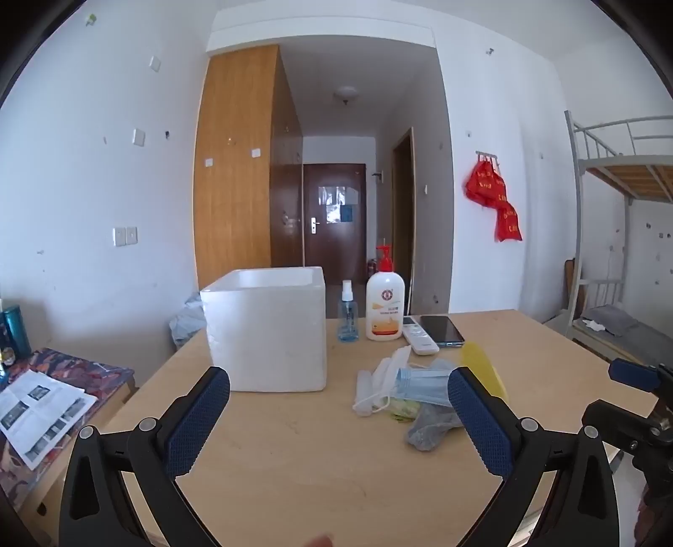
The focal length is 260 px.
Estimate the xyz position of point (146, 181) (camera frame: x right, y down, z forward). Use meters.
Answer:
(-1.036, -0.599, 1.017)

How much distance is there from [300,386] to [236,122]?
6.170 ft

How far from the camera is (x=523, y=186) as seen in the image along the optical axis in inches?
61.57

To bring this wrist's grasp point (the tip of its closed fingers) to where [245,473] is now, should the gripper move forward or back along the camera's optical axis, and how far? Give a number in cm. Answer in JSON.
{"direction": "forward", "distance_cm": 8.4}

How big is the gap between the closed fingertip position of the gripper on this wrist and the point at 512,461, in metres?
0.096

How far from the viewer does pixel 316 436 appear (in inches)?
10.99

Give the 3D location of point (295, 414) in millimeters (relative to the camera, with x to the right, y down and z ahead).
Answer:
(-58, 164, 320)

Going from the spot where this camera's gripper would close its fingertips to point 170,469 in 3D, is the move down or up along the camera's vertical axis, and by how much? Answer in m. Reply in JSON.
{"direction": "down", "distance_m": 0.018}

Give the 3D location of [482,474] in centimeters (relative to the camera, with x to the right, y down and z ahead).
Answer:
(15.4, 19.4, 19.2)

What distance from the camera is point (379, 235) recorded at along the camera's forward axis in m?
3.953

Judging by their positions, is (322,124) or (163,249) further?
(322,124)

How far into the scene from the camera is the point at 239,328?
1.096 feet

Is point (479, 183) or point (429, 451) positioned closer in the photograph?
point (429, 451)

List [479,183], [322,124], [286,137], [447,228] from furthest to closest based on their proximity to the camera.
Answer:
[322,124] > [286,137] > [447,228] > [479,183]

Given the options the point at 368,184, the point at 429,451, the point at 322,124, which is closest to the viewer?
the point at 429,451

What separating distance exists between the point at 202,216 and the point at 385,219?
2566mm

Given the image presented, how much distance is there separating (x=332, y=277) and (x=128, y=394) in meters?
4.086

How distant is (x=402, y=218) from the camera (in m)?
3.012

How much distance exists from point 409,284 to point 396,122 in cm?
201.8

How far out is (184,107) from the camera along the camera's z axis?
1.200 m

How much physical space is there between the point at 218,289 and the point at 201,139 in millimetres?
1814

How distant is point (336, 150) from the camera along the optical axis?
3.857 meters

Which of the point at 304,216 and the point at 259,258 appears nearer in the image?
the point at 259,258

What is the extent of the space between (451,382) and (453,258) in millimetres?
1792

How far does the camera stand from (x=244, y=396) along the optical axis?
35.2 cm

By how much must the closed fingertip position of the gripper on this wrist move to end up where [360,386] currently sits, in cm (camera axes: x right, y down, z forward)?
(3.3, 10.4, 23.4)

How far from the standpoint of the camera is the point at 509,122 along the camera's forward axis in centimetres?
142.3
